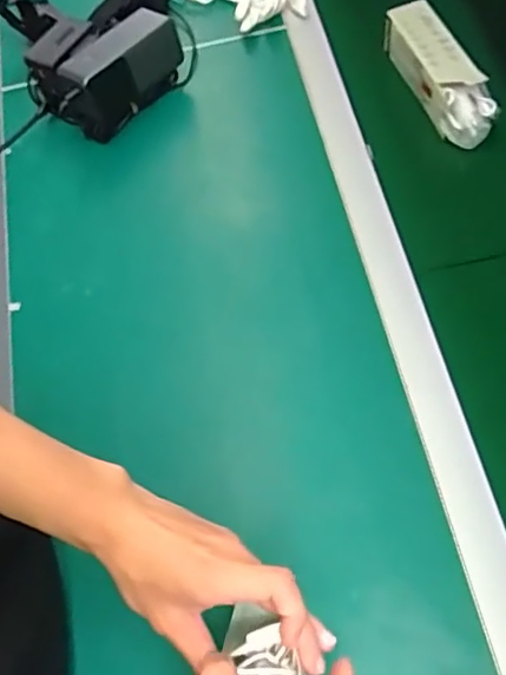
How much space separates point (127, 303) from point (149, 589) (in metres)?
0.349

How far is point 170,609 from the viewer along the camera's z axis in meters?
0.378

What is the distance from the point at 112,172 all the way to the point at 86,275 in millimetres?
133

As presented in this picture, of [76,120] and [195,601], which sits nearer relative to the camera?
[195,601]

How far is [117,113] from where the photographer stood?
75.0 cm

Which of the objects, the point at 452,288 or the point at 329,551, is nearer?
the point at 329,551

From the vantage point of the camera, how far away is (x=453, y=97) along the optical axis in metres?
0.671

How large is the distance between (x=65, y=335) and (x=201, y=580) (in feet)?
1.179

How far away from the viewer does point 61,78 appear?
70.1 cm

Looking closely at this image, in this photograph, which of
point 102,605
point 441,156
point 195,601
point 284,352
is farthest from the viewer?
point 441,156

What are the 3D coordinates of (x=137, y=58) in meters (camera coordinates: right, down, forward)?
(-0.123, -0.298, 0.712)

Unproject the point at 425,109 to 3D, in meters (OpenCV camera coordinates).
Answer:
(0.187, -0.248, 0.711)

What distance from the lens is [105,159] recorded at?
2.500 ft

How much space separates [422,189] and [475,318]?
0.575ft

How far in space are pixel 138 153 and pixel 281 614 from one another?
55.3cm

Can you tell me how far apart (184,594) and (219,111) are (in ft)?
1.859

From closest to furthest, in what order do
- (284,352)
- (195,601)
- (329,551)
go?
(195,601) → (329,551) → (284,352)

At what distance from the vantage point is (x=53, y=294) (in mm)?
692

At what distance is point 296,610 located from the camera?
36.0 centimetres

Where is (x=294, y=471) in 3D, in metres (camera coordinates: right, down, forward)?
(0.037, 0.118, 0.588)

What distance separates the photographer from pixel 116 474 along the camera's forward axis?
414 millimetres

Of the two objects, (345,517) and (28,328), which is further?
(28,328)

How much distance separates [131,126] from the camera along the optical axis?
0.765m
